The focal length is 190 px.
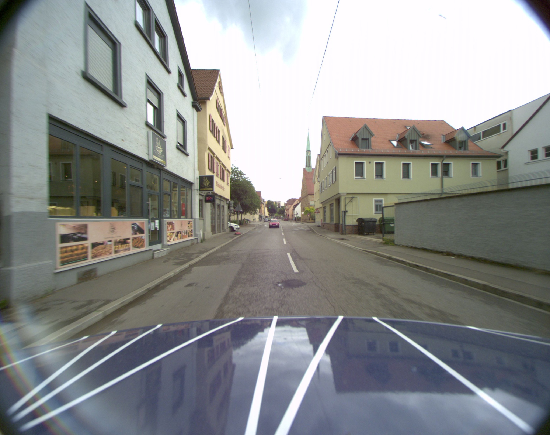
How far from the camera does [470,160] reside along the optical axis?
17403mm

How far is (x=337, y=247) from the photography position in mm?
10874

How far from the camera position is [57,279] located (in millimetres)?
3975

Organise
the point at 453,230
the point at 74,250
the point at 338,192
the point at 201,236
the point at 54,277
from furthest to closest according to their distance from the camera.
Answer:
the point at 338,192 > the point at 201,236 > the point at 453,230 > the point at 74,250 > the point at 54,277

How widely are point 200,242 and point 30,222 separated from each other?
27.0ft

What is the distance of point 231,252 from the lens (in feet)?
33.0

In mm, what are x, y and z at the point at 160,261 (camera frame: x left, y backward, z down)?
(4396, -7378, 1611)

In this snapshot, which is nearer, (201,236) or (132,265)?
(132,265)

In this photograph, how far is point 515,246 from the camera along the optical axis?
509 cm

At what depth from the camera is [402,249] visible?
916 cm

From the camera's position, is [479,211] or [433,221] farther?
[433,221]

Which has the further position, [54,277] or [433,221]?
[433,221]

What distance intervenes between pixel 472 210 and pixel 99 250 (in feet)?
36.2

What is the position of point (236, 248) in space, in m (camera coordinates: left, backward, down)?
(2.25, -11.08, 1.67)

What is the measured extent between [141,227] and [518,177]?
2987 cm

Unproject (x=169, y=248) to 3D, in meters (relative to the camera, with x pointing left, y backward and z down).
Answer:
(4.59, -8.30, 1.22)

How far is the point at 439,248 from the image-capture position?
7345 mm

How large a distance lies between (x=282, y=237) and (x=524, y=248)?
1317cm

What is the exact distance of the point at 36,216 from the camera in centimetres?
372

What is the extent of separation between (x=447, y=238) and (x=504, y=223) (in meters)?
1.77

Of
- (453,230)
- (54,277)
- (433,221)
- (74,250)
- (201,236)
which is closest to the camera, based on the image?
(54,277)

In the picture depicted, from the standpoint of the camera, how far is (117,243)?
18.9 ft

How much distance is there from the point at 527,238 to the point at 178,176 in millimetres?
12369
